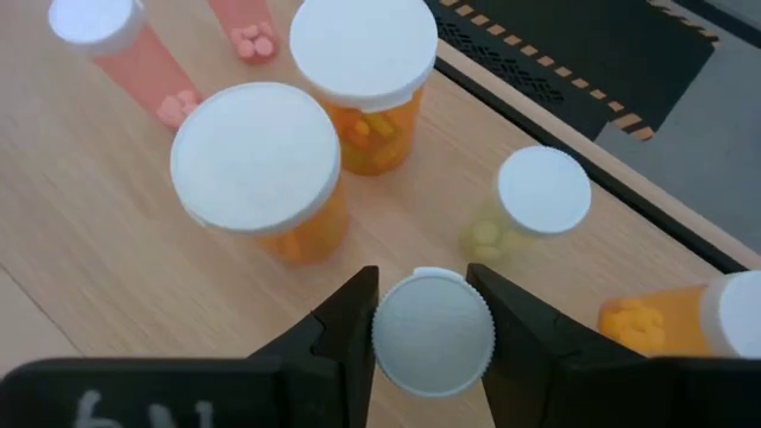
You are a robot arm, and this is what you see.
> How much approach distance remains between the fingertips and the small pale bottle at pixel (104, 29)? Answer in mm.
39
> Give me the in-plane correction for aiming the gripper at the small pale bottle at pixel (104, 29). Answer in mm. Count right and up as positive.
-100, 69
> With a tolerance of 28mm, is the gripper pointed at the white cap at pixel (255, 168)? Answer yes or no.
no
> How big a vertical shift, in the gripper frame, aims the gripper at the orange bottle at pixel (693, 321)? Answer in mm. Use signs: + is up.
-11
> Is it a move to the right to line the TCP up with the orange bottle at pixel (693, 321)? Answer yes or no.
yes
